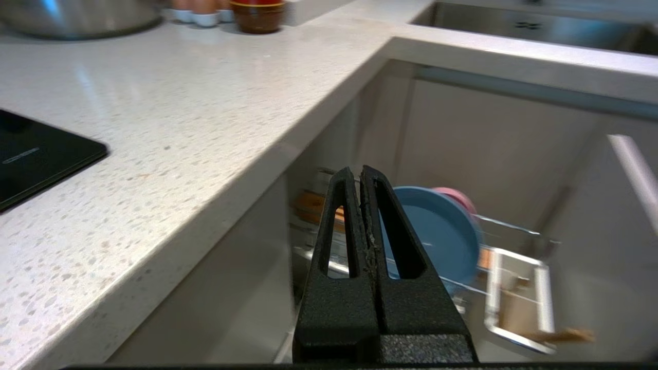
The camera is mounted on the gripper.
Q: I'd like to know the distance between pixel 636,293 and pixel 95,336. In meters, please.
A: 0.475 m
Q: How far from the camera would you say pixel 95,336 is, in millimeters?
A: 164 mm
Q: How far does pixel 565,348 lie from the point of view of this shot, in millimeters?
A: 434 mm
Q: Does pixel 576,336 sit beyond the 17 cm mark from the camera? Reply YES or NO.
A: YES
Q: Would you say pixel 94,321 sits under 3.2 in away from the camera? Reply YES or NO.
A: NO
